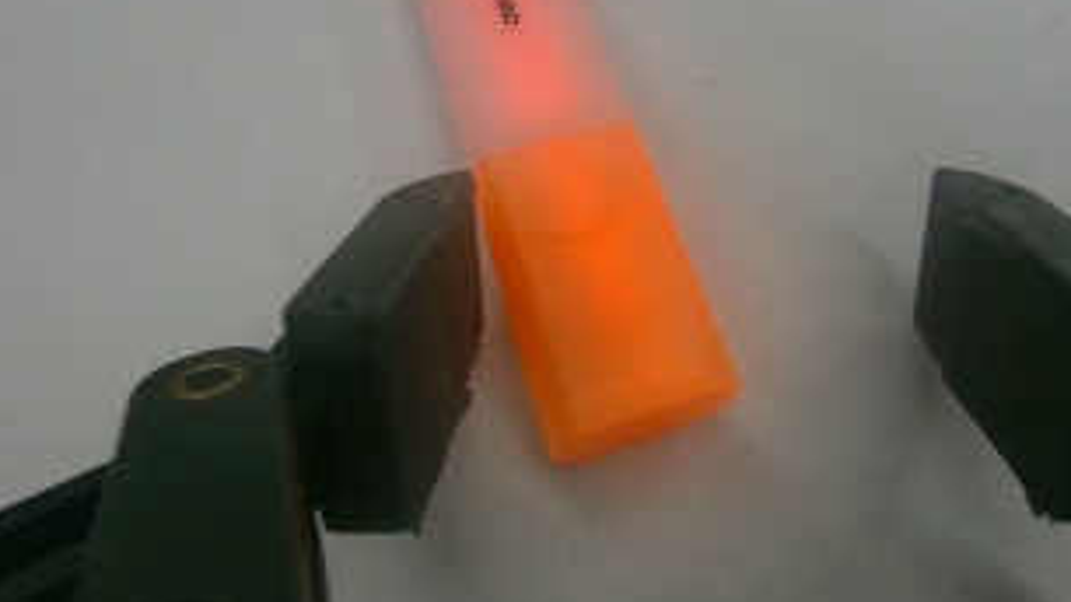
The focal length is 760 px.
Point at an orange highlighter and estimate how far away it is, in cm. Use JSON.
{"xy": [624, 358], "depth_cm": 9.0}
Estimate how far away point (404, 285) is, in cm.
6.9
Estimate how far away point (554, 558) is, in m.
0.094
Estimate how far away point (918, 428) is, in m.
0.101
